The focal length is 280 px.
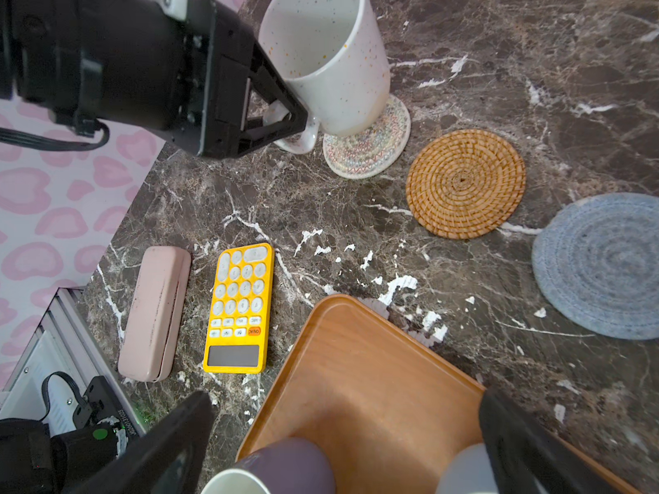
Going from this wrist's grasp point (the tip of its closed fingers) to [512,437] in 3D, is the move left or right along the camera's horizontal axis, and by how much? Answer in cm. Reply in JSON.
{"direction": "right", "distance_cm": 4.6}

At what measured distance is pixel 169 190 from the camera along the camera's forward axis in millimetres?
471

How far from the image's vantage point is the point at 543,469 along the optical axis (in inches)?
2.44

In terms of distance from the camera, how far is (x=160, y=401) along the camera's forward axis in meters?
0.375

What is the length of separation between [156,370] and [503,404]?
0.402 metres

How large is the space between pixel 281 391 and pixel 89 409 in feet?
1.018

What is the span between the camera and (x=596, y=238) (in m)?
0.207

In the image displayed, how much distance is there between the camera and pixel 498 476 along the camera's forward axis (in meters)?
0.080

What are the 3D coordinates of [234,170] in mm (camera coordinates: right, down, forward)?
(-137, -104, 415)

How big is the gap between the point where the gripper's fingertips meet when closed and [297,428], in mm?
226

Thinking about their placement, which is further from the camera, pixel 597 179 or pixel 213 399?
pixel 213 399

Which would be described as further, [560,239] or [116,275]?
[116,275]

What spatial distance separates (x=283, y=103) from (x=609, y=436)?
323 millimetres

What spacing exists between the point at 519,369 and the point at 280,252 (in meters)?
0.263

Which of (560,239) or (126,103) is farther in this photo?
(560,239)

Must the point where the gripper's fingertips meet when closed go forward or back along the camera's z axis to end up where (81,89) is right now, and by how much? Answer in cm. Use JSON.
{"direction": "forward", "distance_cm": 2.7}

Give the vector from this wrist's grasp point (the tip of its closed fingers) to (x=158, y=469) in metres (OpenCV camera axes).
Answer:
(-0.046, 0.001, -0.023)

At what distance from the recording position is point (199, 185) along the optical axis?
1.450 ft

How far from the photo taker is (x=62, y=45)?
0.111 meters

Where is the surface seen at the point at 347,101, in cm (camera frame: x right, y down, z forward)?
(1.5, -10.9, 22.2)

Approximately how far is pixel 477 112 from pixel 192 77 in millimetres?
263

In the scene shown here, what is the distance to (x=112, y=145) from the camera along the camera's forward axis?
1.692 ft

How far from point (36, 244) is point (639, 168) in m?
0.800

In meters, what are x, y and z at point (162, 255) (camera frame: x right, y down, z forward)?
(-0.227, 0.011, 0.393)

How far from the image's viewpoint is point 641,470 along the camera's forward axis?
0.174m

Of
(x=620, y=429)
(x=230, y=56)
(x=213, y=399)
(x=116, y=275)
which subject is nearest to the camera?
(x=230, y=56)

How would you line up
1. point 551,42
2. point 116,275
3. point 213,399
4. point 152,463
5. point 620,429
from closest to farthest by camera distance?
1. point 152,463
2. point 620,429
3. point 551,42
4. point 213,399
5. point 116,275
